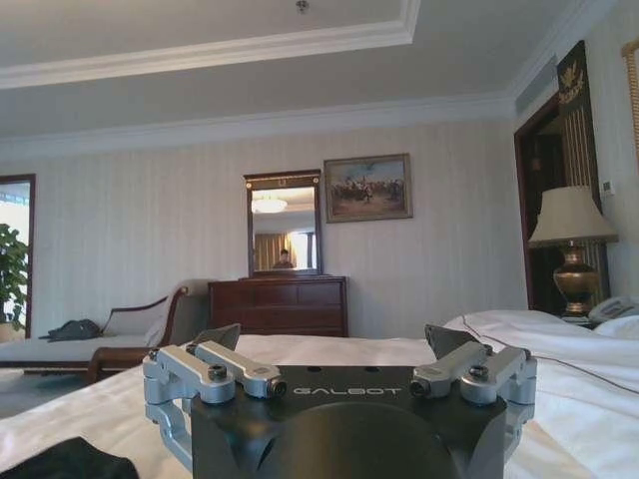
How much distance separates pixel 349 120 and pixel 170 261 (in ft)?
7.058

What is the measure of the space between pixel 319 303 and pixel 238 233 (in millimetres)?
1116

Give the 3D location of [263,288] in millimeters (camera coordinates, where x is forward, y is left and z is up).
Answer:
(3124, 404, -370)

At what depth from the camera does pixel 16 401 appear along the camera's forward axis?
9.373ft

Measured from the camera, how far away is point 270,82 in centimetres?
309.2

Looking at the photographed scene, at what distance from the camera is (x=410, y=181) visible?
3.483 meters

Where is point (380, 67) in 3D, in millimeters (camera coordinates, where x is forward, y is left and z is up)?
(2932, -507, 1325)

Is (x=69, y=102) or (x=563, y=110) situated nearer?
(x=563, y=110)

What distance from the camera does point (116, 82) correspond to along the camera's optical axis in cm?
296.9

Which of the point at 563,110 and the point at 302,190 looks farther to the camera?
the point at 302,190

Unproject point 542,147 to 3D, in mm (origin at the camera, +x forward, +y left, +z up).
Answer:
(3179, -1882, 786)

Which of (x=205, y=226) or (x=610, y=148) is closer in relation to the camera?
(x=610, y=148)

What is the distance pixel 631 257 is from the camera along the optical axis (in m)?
1.950

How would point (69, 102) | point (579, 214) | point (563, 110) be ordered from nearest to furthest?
1. point (579, 214)
2. point (563, 110)
3. point (69, 102)

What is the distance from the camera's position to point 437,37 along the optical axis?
2.599m

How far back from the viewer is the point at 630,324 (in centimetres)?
136.0

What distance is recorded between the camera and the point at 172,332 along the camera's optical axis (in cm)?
295.3

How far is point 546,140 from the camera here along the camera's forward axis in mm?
3174

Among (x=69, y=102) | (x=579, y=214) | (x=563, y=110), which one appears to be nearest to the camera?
(x=579, y=214)

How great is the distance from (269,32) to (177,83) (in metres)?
0.869

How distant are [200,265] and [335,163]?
158.7 centimetres

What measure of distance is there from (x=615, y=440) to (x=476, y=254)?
10.046 feet

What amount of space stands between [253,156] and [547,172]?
2550mm
